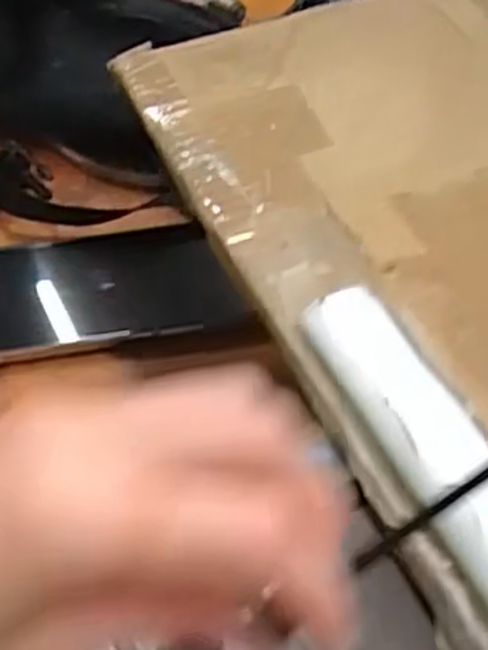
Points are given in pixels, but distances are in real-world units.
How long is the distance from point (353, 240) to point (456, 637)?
0.450ft

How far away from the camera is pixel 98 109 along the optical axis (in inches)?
20.15

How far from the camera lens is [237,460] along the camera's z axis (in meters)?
0.174

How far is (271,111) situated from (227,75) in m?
0.029

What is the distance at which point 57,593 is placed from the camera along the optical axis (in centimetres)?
16.8

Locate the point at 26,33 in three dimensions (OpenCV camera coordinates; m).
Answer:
(-0.131, -0.176, 0.520)

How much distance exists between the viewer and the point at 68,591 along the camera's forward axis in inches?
6.60

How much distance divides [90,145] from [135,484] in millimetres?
388

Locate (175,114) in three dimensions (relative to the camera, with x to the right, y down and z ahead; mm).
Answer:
(-28, -88, 357)

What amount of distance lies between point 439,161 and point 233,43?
0.395 ft

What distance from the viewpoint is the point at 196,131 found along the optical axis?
1.161ft

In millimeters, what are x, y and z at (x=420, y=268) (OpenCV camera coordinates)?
(60, -19, 291)

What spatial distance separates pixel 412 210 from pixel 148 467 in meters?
0.173

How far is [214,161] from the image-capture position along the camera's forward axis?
33.6 cm

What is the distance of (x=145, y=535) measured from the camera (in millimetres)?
165

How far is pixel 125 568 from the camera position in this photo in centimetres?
16.7

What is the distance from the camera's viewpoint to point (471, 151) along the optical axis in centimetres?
33.2
